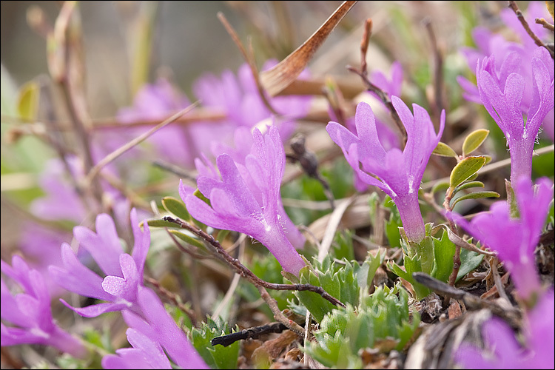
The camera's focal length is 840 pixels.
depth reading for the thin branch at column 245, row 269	13.6 centimeters
